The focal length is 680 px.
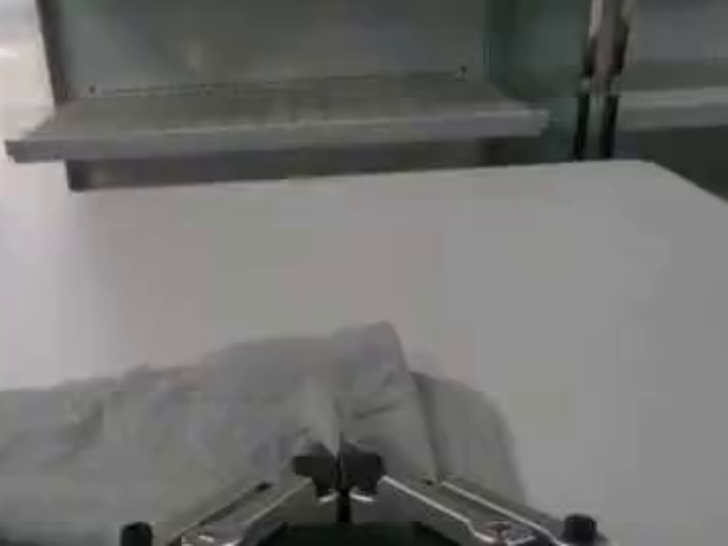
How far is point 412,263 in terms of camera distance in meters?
0.438

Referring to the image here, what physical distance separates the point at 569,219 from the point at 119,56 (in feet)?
3.901

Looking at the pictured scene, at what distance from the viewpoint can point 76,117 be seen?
1.234 metres

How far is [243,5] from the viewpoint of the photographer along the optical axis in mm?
1396

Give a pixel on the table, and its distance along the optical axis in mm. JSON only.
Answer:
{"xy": [680, 345], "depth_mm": 340}

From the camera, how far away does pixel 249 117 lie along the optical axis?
1.186 meters

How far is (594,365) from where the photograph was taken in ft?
1.059

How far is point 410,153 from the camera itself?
1.500m

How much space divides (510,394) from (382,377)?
58mm

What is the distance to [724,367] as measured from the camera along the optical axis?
0.320 metres

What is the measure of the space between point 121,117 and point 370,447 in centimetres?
111.1

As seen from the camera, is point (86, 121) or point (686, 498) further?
point (86, 121)

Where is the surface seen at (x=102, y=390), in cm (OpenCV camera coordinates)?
(-12.3, 5.5, 30.6)

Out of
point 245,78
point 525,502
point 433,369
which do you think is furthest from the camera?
point 245,78

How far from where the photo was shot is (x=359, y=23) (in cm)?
143.2

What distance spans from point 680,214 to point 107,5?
1.243 m

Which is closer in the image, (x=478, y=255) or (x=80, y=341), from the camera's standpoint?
(x=80, y=341)

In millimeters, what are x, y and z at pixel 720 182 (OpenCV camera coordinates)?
(816, -205, 1618)
